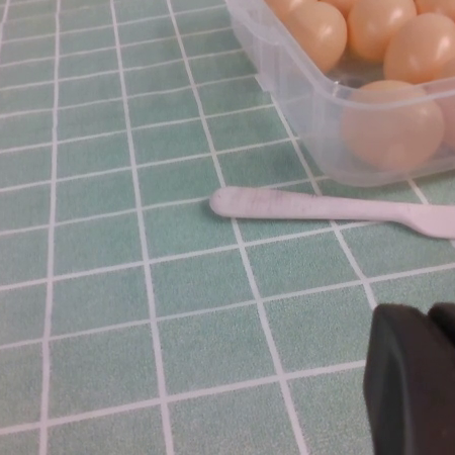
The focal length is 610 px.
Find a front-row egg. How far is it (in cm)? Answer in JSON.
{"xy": [315, 24], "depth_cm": 37.8}
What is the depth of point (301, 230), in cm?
30.6
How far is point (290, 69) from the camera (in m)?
0.331
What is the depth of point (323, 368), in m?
0.244
